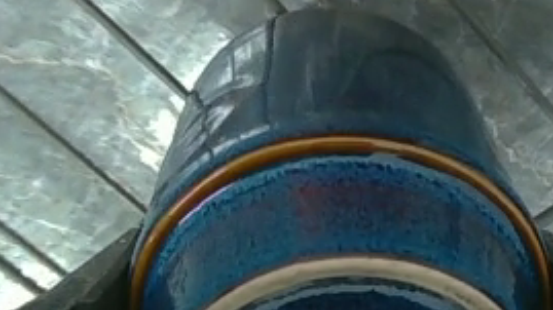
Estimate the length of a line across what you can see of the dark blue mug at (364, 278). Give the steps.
Physical size ≈ 6.0 cm
Edge pixels: (134, 278), (545, 278)
Apparent size = 545 − 134 = 411 px
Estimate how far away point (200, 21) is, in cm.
19.8
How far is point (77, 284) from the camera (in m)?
0.114
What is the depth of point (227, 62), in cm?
15.1
